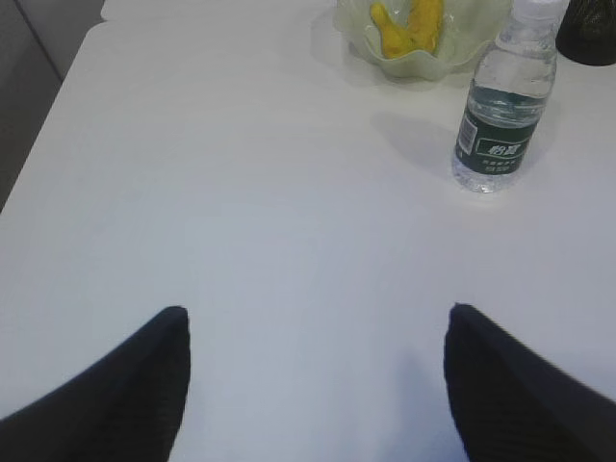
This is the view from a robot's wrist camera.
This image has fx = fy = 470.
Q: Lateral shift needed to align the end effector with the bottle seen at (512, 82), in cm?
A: Measured sideways from the fingers, the position of the bottle seen at (512, 82) is 14.6 centimeters right.
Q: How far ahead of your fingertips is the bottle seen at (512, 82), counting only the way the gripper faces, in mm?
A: The remaining forward travel before the fingers are even with the bottle seen at (512, 82) is 262 millimeters.
